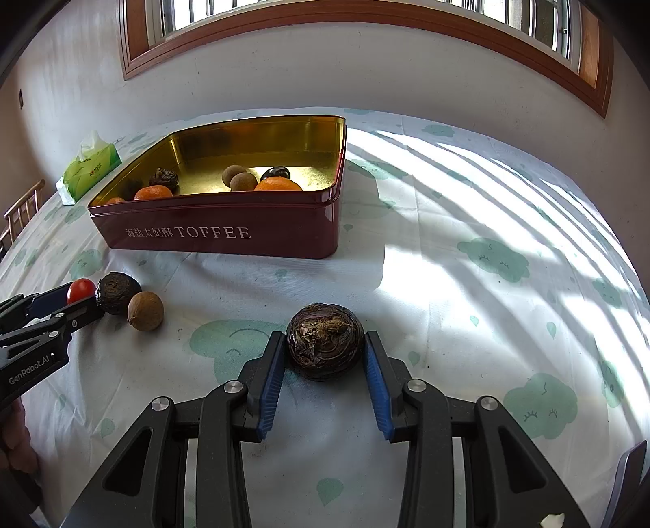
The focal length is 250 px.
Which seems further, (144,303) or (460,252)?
(460,252)

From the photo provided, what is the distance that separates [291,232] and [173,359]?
10.5 centimetres

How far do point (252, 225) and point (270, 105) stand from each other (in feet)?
1.930

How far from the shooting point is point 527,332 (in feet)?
0.409

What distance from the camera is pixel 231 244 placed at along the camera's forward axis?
16.4 centimetres

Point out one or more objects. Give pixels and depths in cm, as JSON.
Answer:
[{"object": "wrinkled dark fruit", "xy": [324, 347], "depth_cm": 10.5}]

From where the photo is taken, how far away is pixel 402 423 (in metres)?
0.064

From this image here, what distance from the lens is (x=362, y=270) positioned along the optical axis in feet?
0.528

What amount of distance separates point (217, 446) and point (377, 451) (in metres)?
0.076

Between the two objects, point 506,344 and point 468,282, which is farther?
point 468,282

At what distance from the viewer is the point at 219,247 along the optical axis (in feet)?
0.548

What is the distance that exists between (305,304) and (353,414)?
6.7 cm

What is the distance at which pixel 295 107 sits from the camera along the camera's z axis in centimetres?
54.0

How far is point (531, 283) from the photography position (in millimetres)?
151

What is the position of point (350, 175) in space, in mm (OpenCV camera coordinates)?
(27, -104, 243)

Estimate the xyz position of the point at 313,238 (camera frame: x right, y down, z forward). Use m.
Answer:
(-0.006, -0.023, 0.154)

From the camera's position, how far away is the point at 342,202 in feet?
0.691
